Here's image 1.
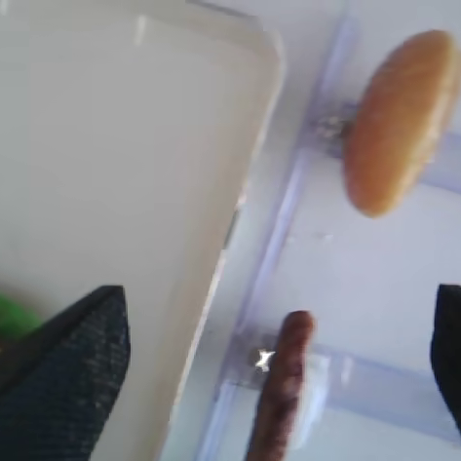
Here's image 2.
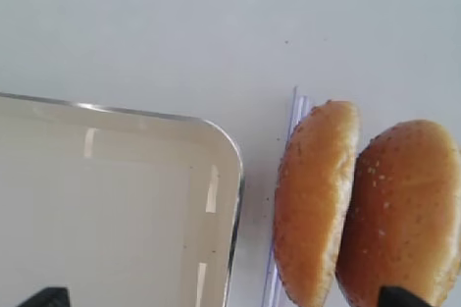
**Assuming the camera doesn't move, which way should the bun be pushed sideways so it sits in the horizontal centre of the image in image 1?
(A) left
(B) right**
A

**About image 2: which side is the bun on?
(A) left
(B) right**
B

